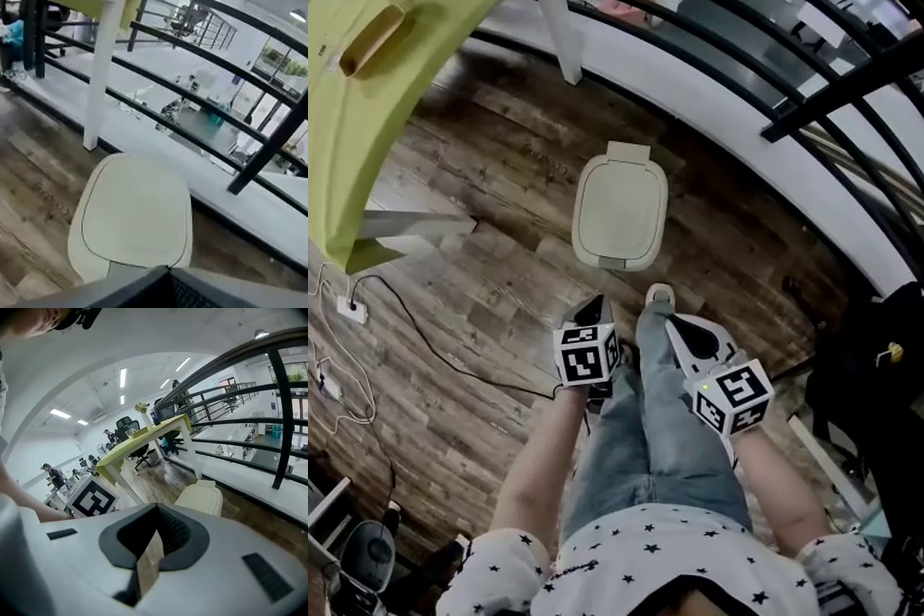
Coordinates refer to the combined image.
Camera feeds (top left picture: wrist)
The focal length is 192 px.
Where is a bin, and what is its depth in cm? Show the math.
Location: (131, 213)
Edge pixels: (72, 219), (192, 212)
Apparent size = sqrt((192 - 72)^2 + (219 - 212)^2) = 120 px
Physical size ≈ 23.0 cm
Depth = focal length * physical size / apparent size = 192 * 23.0 / 120 = 36.8 cm
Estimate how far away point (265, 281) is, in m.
0.77
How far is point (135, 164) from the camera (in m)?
0.43
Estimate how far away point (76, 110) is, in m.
1.02
